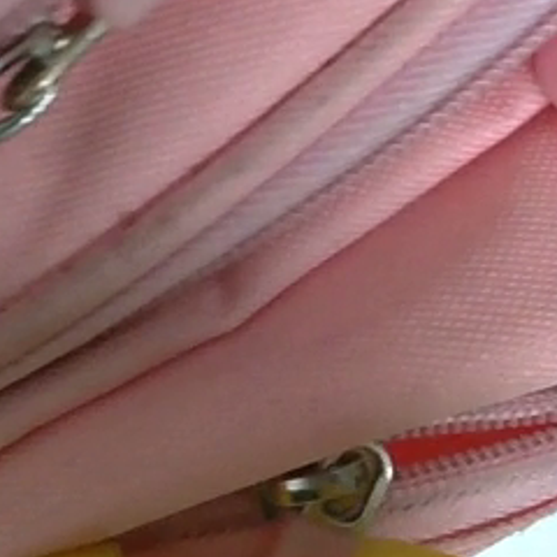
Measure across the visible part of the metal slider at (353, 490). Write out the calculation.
True size ≈ 1.1 cm
Edge pixels: (292, 514), (390, 477)
Size in pixels = √((390 - 292)² + (514 - 477)²) = 105 px
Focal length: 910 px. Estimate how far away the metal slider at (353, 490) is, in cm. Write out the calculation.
Depth = focal length · true size / size in pixels = 910 · 1.1 / 105 = 9.5 cm
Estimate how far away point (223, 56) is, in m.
0.076
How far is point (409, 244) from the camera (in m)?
0.089
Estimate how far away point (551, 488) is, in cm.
10.1
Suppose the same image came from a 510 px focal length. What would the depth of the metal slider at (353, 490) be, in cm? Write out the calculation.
Depth = focal length · true size / size in pixels = 510 · 1.1 / 105 = 5.3 cm
